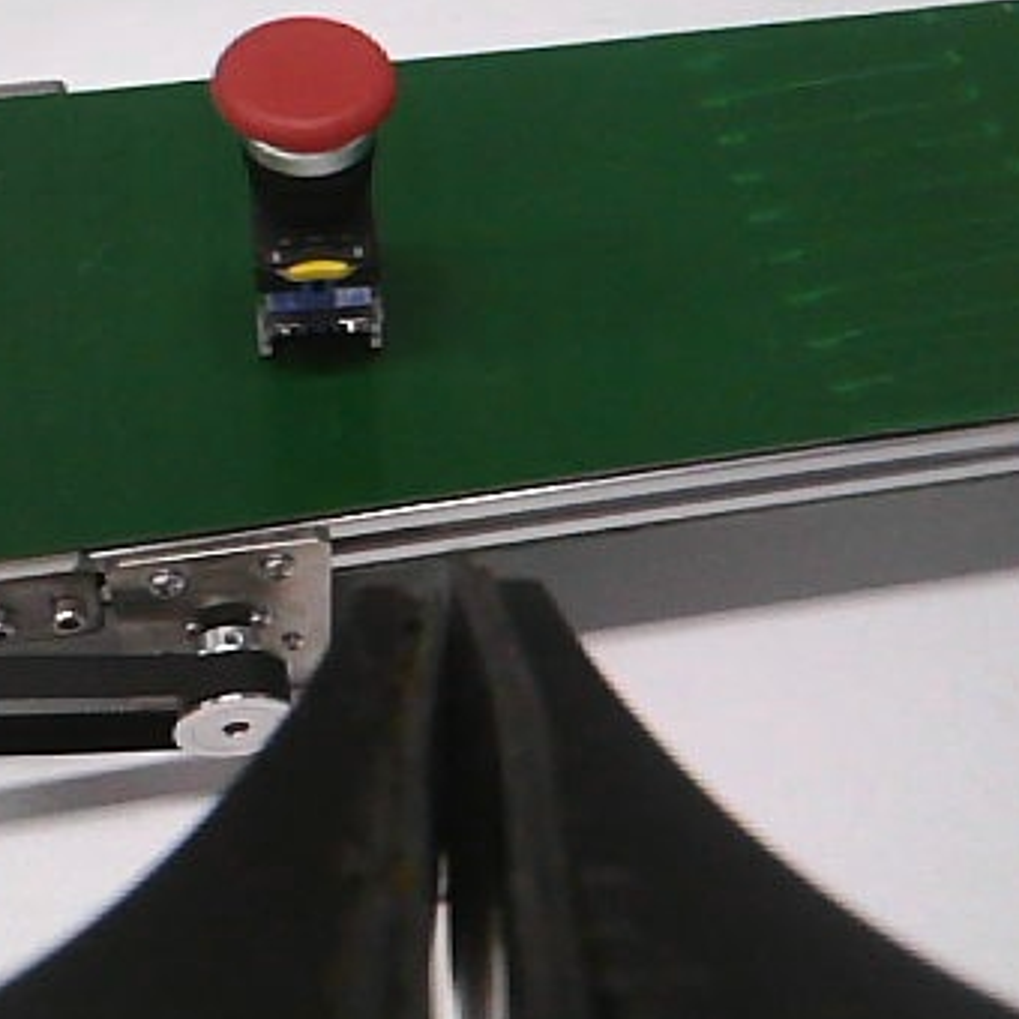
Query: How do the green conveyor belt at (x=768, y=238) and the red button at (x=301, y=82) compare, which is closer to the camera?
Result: The red button.
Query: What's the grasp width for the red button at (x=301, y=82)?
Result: 37 mm.
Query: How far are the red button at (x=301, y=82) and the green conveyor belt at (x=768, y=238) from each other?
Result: 142 mm.
